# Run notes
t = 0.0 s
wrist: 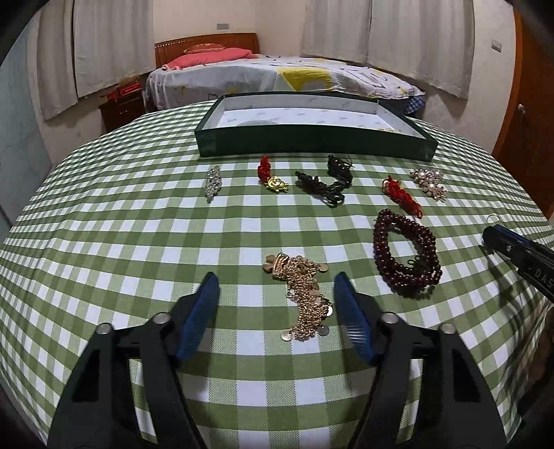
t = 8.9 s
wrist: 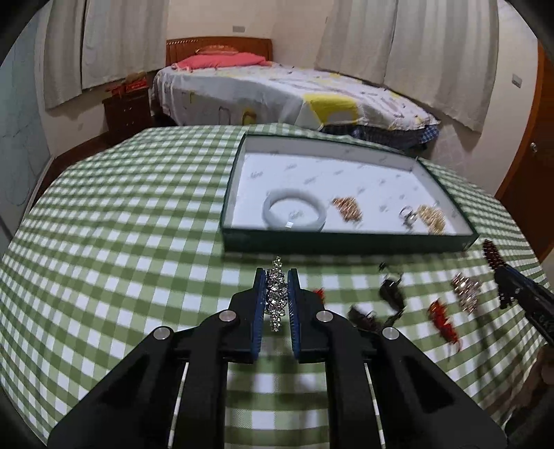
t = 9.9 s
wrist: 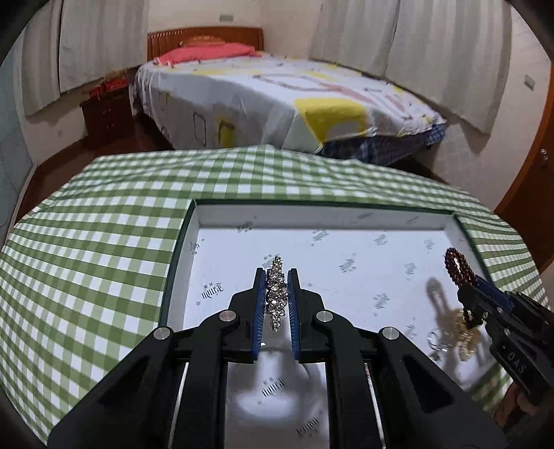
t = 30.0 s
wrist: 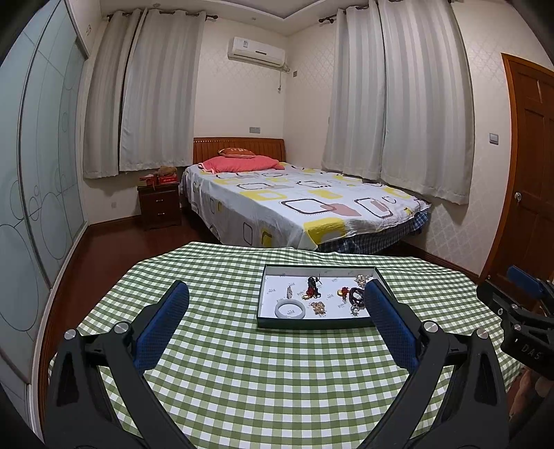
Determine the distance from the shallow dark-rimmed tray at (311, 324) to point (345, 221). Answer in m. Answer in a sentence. The 3D distance between the shallow dark-rimmed tray at (311, 324) and point (345, 221) comes to 0.584 meters.
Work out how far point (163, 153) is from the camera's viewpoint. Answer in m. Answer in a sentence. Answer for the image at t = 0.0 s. Measured from the camera, point (163, 153) is 0.252 meters away.
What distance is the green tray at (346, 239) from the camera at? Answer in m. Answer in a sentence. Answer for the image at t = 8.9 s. The depth of the green tray at (346, 239) is 0.181 meters.
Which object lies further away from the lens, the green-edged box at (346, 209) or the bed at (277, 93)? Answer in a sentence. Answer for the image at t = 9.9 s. Of the two, the green-edged box at (346, 209) and the bed at (277, 93), the farther is the bed.
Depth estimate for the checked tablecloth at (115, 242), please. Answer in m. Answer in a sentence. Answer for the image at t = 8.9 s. The image puts the checked tablecloth at (115, 242) at a depth of 0.182 meters.
